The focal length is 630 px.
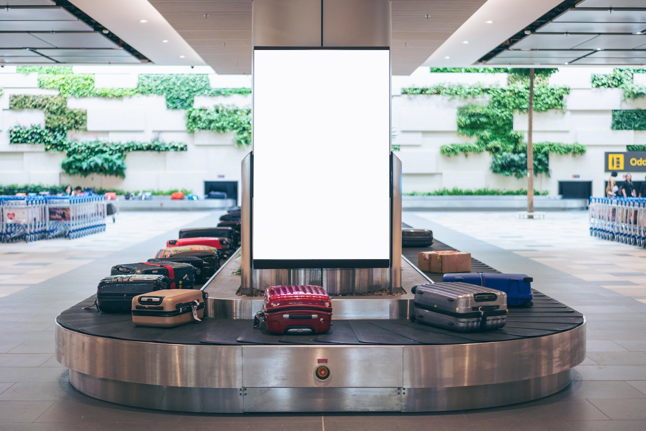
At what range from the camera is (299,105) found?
16.1ft

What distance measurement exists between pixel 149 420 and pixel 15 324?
306 cm

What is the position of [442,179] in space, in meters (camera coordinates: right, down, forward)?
(5.25, -1.56, 27.62)

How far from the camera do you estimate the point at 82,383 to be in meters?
4.28

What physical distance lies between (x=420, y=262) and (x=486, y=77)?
22.8 m

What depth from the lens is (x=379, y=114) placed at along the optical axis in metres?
4.94

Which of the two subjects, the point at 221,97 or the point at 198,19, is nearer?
the point at 198,19

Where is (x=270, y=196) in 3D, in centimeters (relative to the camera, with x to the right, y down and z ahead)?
(-41, -15, 494)

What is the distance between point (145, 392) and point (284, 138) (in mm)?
2115

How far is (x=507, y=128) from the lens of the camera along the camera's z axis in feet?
91.9

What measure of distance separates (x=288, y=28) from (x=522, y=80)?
2484 cm

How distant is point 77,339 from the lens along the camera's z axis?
4242mm

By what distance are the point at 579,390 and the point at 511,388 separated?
575 millimetres

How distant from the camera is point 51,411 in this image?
3.89 meters

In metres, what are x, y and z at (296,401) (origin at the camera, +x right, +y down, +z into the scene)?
(-0.17, 1.17, 3.96)

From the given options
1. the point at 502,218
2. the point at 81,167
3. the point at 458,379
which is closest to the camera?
the point at 458,379

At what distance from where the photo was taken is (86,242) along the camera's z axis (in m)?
14.0

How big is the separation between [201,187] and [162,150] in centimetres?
234

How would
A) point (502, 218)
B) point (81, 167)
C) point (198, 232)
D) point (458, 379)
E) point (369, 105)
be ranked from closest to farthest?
point (458, 379)
point (369, 105)
point (198, 232)
point (502, 218)
point (81, 167)

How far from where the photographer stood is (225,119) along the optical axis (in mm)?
27531

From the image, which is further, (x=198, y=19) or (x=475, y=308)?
(x=198, y=19)

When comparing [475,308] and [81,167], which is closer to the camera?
[475,308]

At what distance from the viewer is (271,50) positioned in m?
4.91
